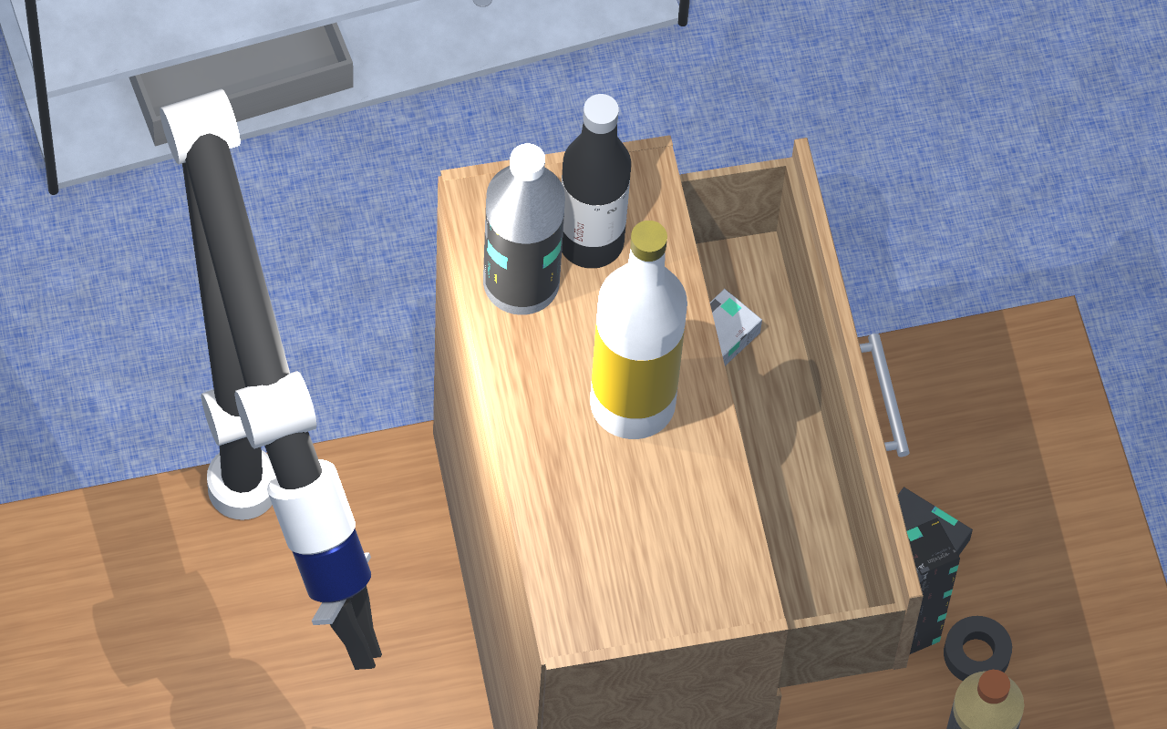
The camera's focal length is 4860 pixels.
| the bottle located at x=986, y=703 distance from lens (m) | 4.6 |
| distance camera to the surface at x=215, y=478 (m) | 4.8 |
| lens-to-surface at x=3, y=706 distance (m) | 4.7 |
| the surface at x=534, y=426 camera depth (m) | 4.3 |
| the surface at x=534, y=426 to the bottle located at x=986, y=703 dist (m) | 0.6 |
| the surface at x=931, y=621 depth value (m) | 4.7 |
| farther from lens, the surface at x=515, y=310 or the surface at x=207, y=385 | surface at x=207, y=385 |
